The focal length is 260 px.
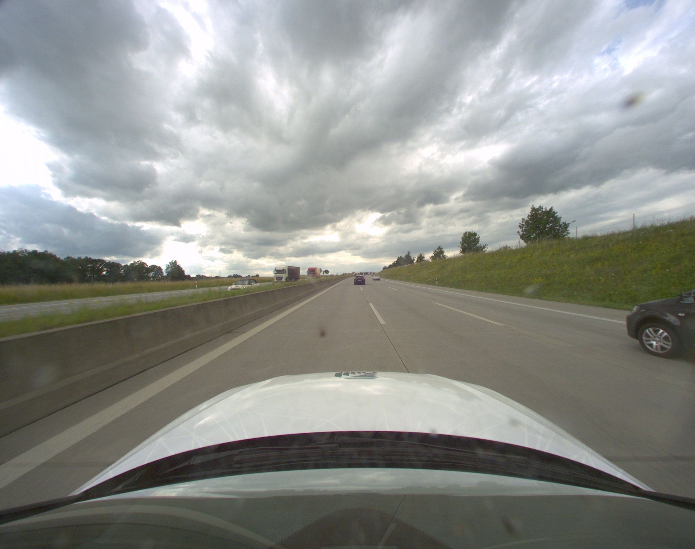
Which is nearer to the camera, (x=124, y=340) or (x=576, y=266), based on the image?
(x=124, y=340)

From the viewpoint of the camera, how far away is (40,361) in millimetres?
2969

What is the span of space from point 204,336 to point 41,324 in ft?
9.85

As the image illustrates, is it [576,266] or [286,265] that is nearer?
[576,266]

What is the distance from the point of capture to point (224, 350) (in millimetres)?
5375

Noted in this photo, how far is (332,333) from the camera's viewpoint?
6894 mm

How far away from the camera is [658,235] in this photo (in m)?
18.5

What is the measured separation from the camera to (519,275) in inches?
1001

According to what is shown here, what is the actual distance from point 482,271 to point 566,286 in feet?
54.4

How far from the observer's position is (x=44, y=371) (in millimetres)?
2969

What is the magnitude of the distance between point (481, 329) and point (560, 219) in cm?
4266

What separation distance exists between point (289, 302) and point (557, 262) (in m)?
24.2

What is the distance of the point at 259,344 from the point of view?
5770mm

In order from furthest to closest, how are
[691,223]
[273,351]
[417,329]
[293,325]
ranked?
1. [691,223]
2. [293,325]
3. [417,329]
4. [273,351]

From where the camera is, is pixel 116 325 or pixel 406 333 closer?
pixel 116 325

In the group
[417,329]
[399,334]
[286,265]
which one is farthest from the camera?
[286,265]

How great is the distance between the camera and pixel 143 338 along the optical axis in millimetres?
4349

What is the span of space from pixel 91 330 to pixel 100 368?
0.54 meters

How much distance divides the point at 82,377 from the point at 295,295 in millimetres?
12678

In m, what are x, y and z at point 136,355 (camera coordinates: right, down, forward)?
(-3.46, 1.29, 4.16)

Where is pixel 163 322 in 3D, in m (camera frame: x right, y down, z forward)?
(-3.54, 0.92, 4.89)

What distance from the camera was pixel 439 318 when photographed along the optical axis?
9046 mm

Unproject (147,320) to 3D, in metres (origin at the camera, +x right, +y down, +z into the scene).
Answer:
(-3.59, 0.82, 4.56)
